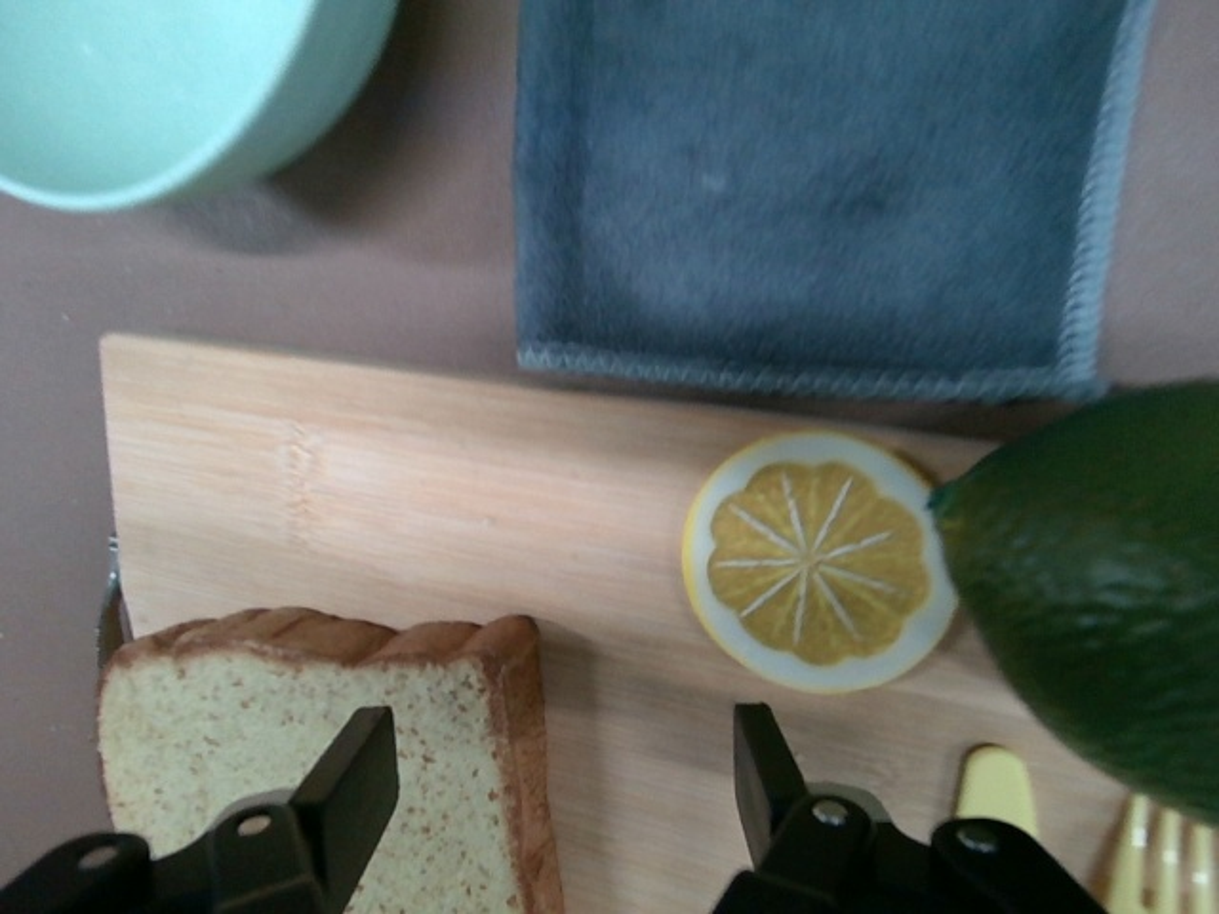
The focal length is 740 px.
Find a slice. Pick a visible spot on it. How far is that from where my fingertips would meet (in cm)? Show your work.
Where the fingertips would meet: pixel (565, 728), depth ≈ 16.4 cm
Slice: pixel (819, 585), depth ≈ 15.9 cm
Forward = object depth - fingertip depth = 15.9 - 16.4 = -0.5 cm
Right of the fingertips ≈ 5.5 cm
Down from the fingertips ≈ -3.3 cm
Total distance = √(forward² + right² + down²) = √((-0.5)² + 5.5² + (-3.3)²) = 6.4 cm
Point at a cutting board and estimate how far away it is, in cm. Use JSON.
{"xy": [391, 496], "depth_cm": 19.2}
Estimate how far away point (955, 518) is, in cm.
11.8
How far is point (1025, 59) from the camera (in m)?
0.14
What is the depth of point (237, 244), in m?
0.20
